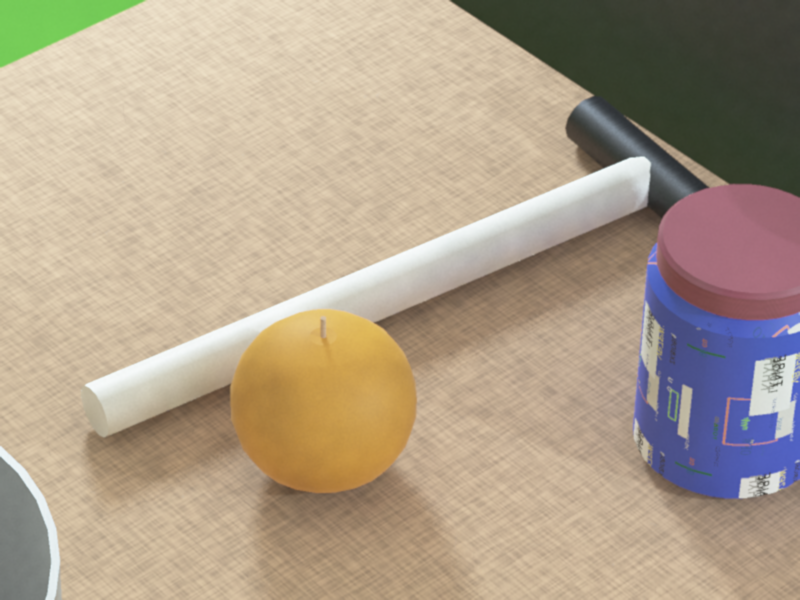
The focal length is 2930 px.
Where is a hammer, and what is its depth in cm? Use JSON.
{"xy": [420, 267], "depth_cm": 136.3}
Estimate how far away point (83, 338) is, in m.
1.358
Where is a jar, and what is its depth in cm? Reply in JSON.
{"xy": [723, 344], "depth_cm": 121.9}
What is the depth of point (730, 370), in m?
1.227
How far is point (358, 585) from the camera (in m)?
1.240
